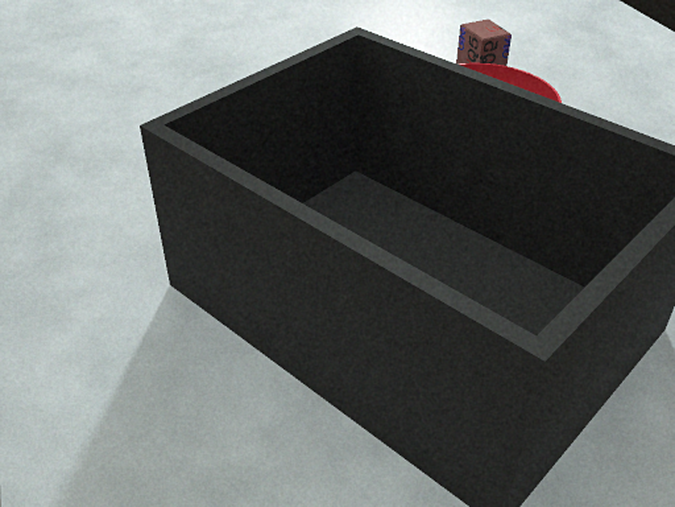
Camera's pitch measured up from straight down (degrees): 50 deg
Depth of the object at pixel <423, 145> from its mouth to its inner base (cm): 8.6 centimetres
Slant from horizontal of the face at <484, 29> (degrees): 1 deg
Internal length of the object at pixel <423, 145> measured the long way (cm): 18.5 centimetres
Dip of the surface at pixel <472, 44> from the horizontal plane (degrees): 89 deg
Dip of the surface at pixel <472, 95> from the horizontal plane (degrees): 90 deg
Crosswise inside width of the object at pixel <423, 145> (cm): 12.7 centimetres
